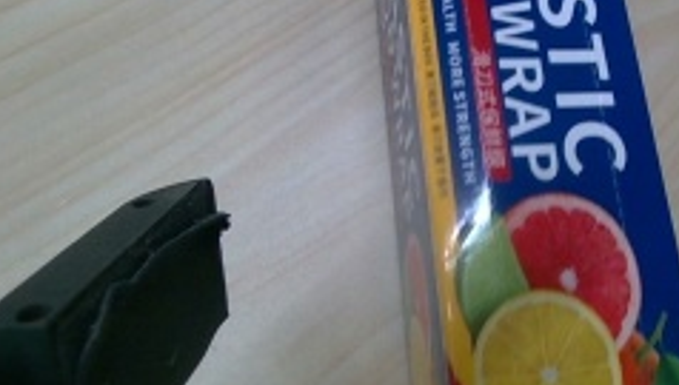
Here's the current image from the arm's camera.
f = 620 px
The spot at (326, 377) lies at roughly 16 centimetres from the camera.
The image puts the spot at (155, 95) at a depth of 18 centimetres.
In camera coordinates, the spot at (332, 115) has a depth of 18 centimetres.
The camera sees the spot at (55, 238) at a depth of 17 centimetres.
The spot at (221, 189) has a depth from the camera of 18 centimetres.
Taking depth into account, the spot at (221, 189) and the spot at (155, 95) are 3 centimetres apart.
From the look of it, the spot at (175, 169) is 18 centimetres from the camera.
